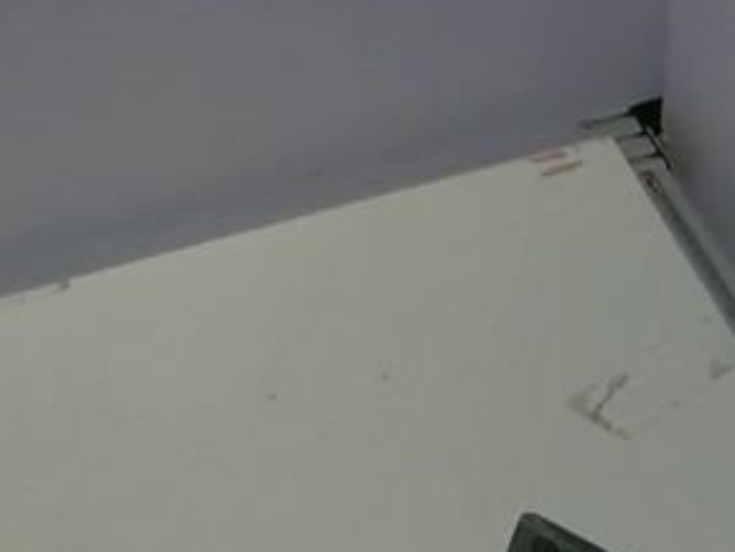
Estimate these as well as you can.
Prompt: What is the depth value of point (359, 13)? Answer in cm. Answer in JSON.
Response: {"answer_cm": 76.0}

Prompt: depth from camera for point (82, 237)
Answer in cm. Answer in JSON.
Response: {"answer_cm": 83.1}

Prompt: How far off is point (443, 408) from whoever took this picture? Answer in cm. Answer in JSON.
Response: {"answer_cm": 63.9}

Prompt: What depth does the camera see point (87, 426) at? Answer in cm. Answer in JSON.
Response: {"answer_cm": 67.8}

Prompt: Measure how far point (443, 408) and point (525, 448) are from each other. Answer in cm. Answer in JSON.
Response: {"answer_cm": 5.9}

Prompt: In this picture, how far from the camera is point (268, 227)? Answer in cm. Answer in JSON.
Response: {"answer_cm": 81.1}

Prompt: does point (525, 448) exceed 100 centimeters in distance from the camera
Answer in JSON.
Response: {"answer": false}

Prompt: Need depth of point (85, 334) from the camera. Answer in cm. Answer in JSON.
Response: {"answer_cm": 75.4}

